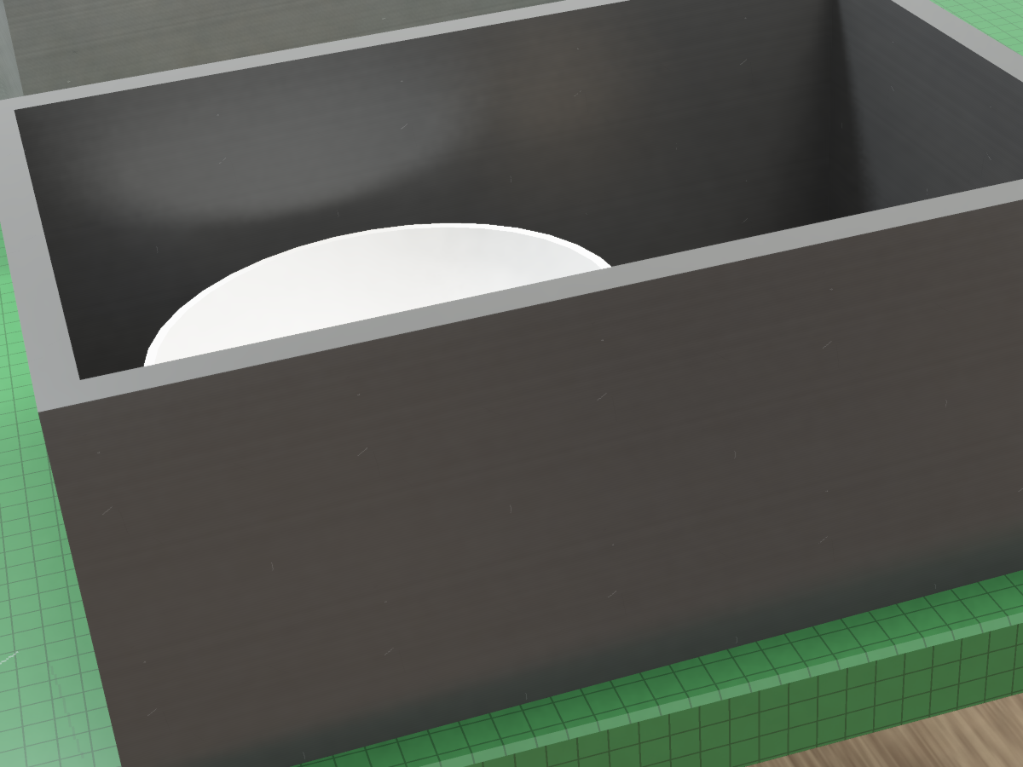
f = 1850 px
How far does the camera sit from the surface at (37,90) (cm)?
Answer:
70.3
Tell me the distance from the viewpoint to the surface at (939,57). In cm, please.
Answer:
58.0
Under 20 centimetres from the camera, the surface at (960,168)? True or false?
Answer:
False.
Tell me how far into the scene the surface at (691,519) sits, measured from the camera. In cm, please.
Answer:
48.7
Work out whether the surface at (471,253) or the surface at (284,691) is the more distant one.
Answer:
surface at (471,253)
